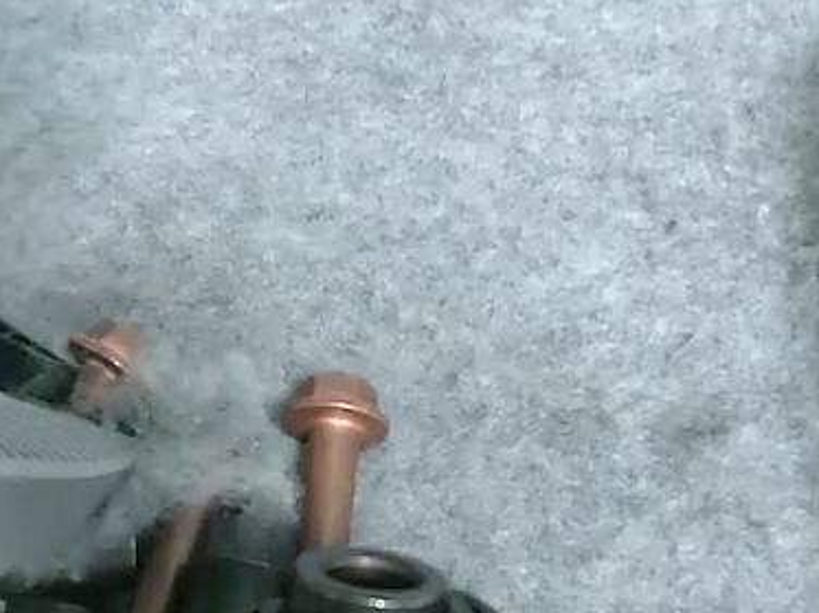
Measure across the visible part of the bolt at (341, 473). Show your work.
Actual size ≈ 3.0 cm
Edge pixels: (328, 372), (350, 533)
Apparent size = √((350 − 328)² + (533 − 372)²) = 162 px
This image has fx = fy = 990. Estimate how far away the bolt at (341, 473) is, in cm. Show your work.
Depth = focal length × actual size ÷ apparent size = 990 × 3.0 ÷ 162 = 18.3 cm
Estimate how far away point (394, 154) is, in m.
0.223
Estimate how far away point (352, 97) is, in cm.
23.3
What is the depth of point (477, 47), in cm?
23.9
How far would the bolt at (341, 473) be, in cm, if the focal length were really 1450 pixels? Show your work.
Depth = focal length × actual size ÷ apparent size = 1450 × 3.0 ÷ 162 = 26.9 cm
